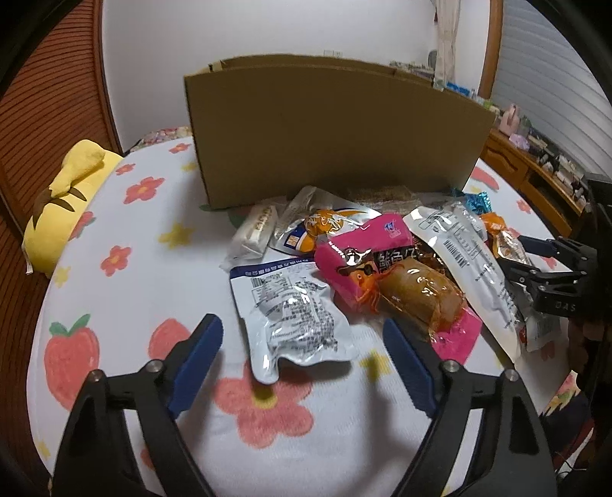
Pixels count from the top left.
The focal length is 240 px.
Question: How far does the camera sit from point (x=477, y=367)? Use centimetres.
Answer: 12 centimetres

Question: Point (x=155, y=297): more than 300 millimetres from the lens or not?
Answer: No

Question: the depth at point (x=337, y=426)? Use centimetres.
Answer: 10 centimetres

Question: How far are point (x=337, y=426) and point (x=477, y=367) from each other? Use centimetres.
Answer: 11 centimetres

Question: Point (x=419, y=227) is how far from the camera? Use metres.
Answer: 0.17 metres

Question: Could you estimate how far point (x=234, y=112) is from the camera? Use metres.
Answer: 0.13 metres

